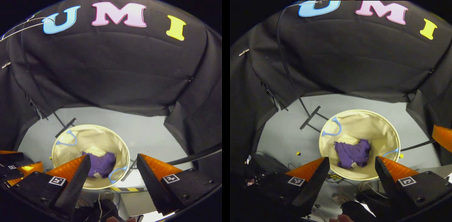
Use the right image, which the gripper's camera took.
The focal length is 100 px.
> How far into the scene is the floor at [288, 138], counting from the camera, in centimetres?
roughly 82.3cm
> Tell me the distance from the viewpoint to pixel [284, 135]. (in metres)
roughly 0.841m
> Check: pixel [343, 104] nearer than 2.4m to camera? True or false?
true
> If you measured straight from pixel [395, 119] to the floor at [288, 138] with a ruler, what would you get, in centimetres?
roughly 111.6cm
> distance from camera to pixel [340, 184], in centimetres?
roughly 47.4cm
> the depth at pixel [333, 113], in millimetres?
roughly 954mm
